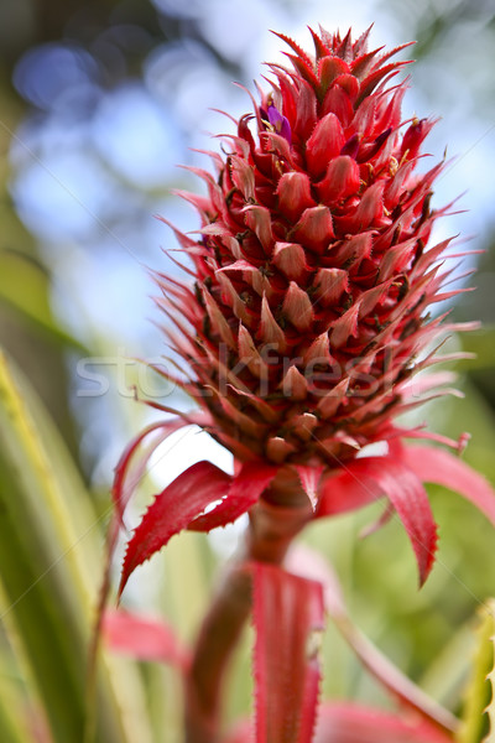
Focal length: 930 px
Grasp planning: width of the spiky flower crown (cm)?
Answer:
about 6.1 cm
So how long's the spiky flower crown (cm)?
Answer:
about 9.9 cm
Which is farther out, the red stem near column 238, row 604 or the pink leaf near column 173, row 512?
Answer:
the red stem
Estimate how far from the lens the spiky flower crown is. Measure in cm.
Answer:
about 21.5 cm
